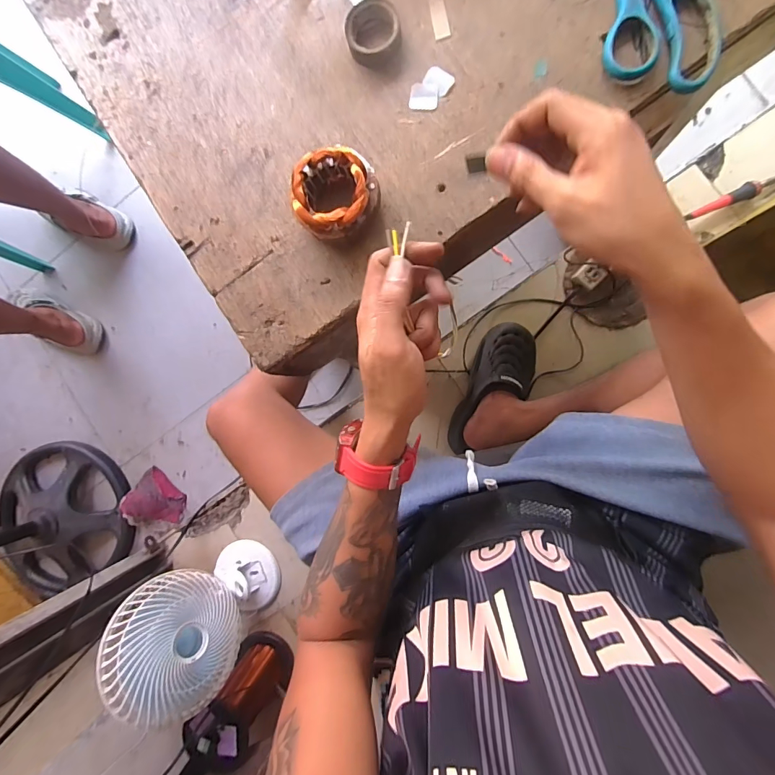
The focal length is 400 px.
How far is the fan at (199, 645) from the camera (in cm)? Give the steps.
Edges: (245, 539), (133, 726)
True size ≈ 40.2 cm
Size in pixels = √((245 − 133)² + (726 − 539)²) = 218 px
Depth = focal length × true size / size in pixels = 400 × 40.2 / 218 = 73.8 cm
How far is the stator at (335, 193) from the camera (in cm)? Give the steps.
Edges: (335, 145), (335, 242)
True size ≈ 8.3 cm
Size in pixels = 242 − 145 = 97 px
Depth = focal length × true size / size in pixels = 400 × 8.3 / 97 = 34.2 cm
